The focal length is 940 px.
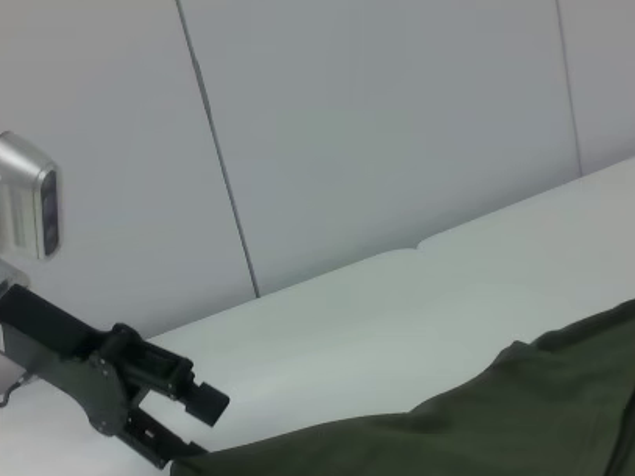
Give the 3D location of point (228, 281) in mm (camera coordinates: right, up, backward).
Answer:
(-87, -43, -922)

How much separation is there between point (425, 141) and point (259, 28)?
21.3cm

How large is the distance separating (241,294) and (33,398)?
228 millimetres

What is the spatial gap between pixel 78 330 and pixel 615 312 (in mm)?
372

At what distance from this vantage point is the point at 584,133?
1050mm

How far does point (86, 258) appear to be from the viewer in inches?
33.90

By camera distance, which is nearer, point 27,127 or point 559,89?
point 27,127

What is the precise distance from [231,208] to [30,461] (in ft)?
1.051

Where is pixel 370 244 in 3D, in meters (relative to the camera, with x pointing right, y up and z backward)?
(0.055, -0.007, -0.976)

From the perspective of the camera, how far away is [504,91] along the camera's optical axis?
99.8 cm

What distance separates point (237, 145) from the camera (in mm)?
889

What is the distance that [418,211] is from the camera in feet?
3.251

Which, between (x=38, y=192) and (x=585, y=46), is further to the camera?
(x=585, y=46)

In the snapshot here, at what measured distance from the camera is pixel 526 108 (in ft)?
3.324

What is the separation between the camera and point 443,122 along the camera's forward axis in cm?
97.6

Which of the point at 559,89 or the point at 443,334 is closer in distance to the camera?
the point at 443,334

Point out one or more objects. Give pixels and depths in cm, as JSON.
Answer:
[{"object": "panelled white wall", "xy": [370, 81], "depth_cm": 93.0}]

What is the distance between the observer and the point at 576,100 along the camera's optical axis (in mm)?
1035
